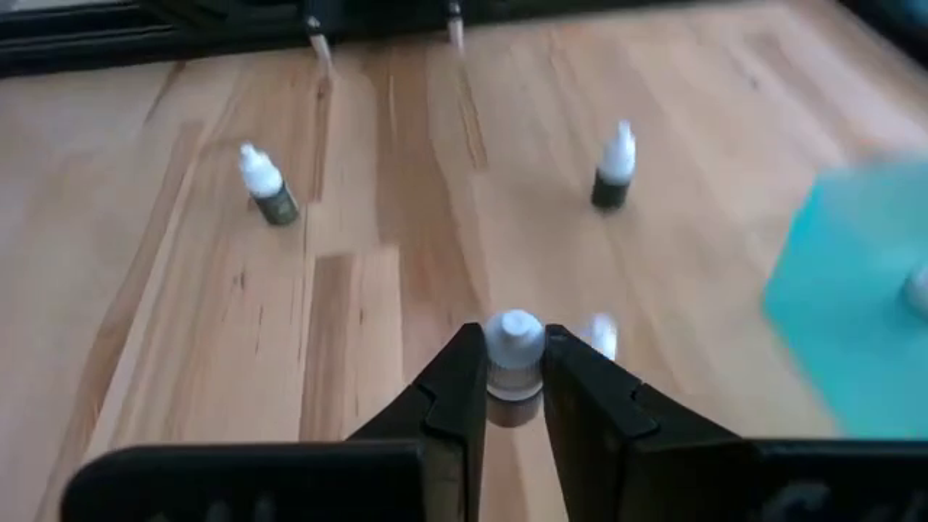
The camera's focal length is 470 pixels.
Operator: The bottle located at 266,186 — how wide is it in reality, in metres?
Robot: Probably around 0.018 m.
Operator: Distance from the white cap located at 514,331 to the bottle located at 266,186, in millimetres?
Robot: It comes to 190 mm.
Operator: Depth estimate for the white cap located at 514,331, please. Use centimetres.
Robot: 9.8 cm or so.
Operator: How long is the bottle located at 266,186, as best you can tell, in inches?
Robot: I'd guess 1.9 in.
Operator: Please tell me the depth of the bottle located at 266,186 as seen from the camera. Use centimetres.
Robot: That's 24.1 cm.
